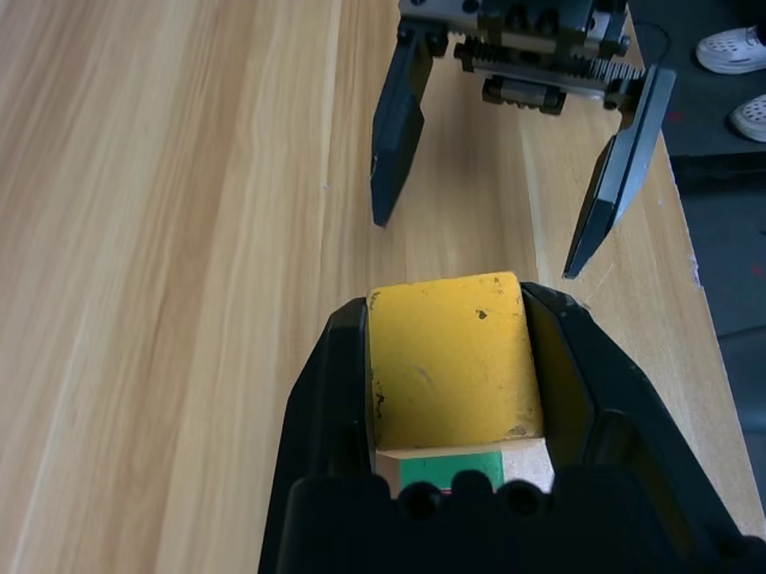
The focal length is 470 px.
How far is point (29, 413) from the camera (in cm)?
30.2
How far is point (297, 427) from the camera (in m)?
0.08
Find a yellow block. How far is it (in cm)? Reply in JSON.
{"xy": [454, 359], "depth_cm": 10.8}
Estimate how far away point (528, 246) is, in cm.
29.4
